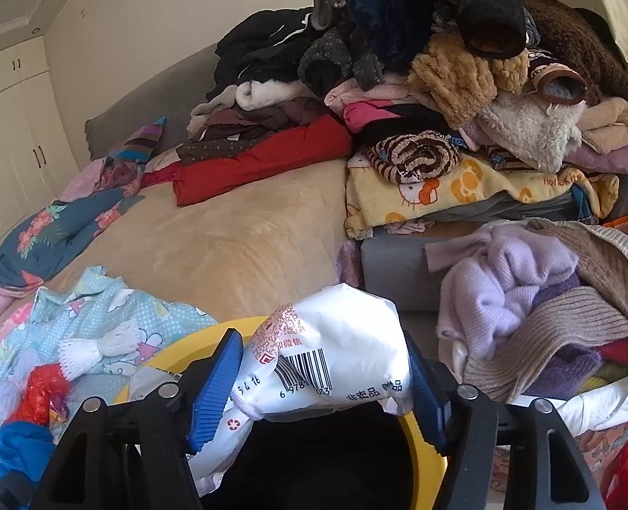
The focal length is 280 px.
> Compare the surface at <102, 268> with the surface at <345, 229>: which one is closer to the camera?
the surface at <102, 268>
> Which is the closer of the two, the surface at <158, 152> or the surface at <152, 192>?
the surface at <152, 192>
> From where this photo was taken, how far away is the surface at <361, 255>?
77.6 cm
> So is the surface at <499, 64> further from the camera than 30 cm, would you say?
yes
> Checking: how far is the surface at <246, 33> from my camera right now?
77.9 cm
